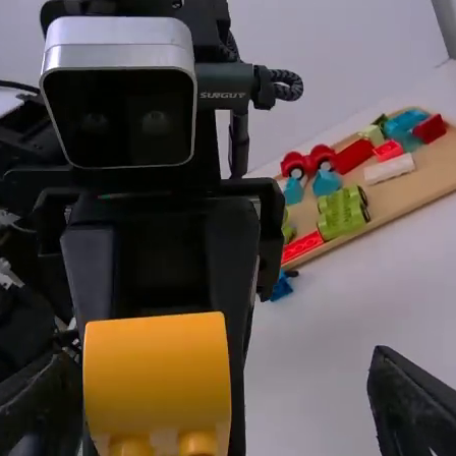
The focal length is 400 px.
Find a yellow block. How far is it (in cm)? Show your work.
Location: (158, 398)
Endpoints: (83, 388), (229, 388)
Span in the image = 229 - 83 = 146 px
Physical span ~ 2.9 cm
Distance = focal length * physical span / span in the image = 400 * 2.9 / 146 = 7.9 cm
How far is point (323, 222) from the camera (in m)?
0.51
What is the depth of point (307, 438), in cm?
33.2
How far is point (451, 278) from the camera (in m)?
0.38
